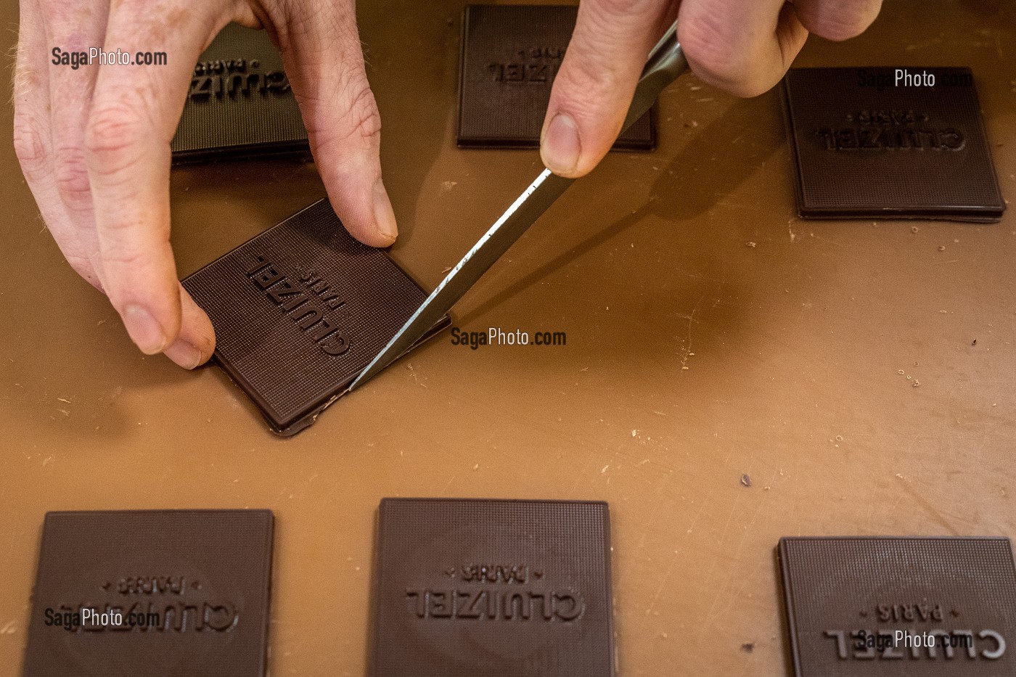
(1) Find the depth of point (136, 109).
Solution: approx. 13.3 inches
(2) how about the dark chocolate square at (302, 313), is it farther than 7.8 inches from the camera
Solution: yes
(3) Give the depth of point (964, 255) relative to the camera.
Solution: approx. 15.5 inches
(4) Tell me if the metal palette knife at (525, 212) is nearer to the camera than 5.7 inches.
Solution: no
(5) quick q: point (453, 367) under 30 inches from the cam?
Solution: yes
(6) Compute the depth of point (350, 331) in camera coordinates.
Solution: approx. 14.8 inches
(7) Estimate the distance that separates the metal palette knife at (525, 212) and the dark chocolate square at (302, 313).
Solution: approx. 2.8 inches
(8) How far is it from point (350, 331) over to point (453, 367)?
Solution: approx. 1.2 inches
